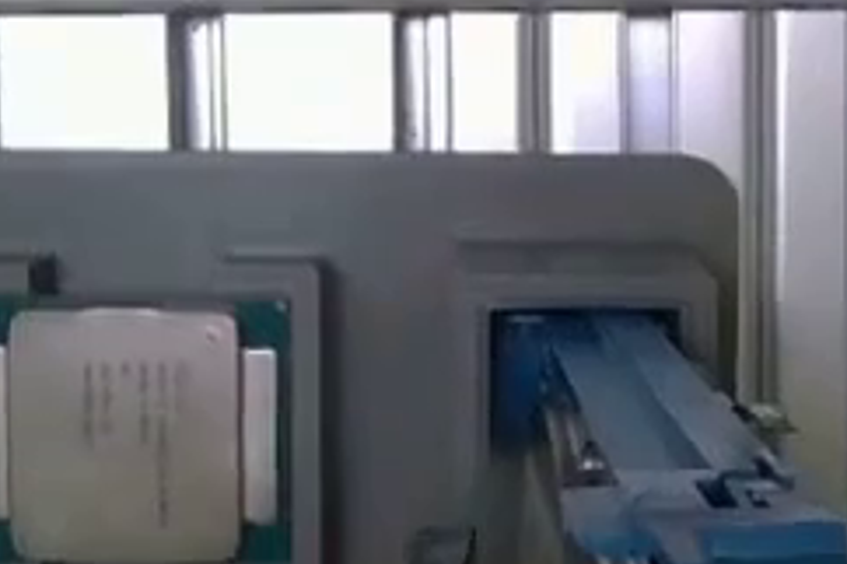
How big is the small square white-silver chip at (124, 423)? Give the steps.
Physical span ≈ 4.2 cm
Endpoints: (124, 310), (124, 562)
Span in pixels = 562 − 310 = 252 px
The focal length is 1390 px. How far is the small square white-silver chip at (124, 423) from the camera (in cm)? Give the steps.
Distance from the camera = focal length × physical span / span in pixels = 1390 × 4.2 / 252 = 23.2 cm
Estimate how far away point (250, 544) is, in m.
0.235
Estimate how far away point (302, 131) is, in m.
0.249
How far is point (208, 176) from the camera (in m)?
0.240
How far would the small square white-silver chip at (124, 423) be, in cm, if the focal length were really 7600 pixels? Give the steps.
Distance from the camera = focal length × physical span / span in pixels = 7600 × 4.2 / 252 = 126.7 cm
